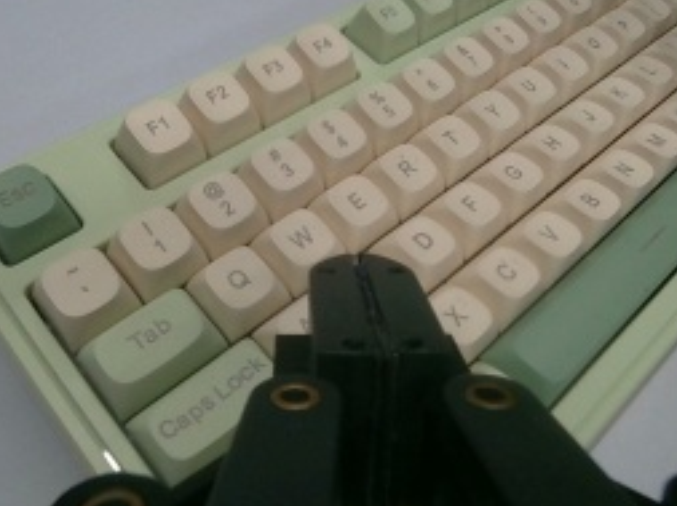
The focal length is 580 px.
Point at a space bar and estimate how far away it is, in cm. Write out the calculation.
Location: (552, 344)
Edges: (605, 239), (656, 290)
Size in the image = √((656 - 605)² + (290 - 239)²) = 72 px
Actual size ≈ 1.8 cm
Distance = focal length · actual size / size in the image = 580 · 1.8 / 72 = 14.5 cm
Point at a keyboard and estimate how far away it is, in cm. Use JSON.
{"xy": [504, 129], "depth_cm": 16.9}
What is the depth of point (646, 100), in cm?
18.5
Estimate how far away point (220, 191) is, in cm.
14.2
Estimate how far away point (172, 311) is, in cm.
12.6
